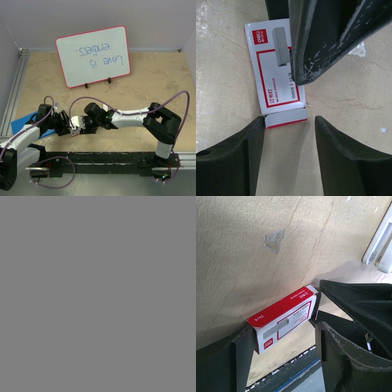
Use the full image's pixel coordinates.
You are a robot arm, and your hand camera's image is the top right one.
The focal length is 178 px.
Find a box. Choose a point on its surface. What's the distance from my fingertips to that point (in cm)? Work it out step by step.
Where the fingertips would meet: at (289, 119), depth ~ 15.0 cm
Box: at (274, 73), depth ~ 13.9 cm
Ahead = object depth - fingertip depth = 13.9 - 15.0 = -1.1 cm
Right of the fingertips ~ -1.2 cm
Down from the fingertips ~ -3.6 cm
Distance = sqrt(ahead**2 + right**2 + down**2) = sqrt((-1.1)**2 + (-1.2)**2 + (-3.6)**2) = 4.0 cm
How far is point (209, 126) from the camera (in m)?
0.147
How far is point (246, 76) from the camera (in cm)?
14.6
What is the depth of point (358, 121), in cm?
17.1
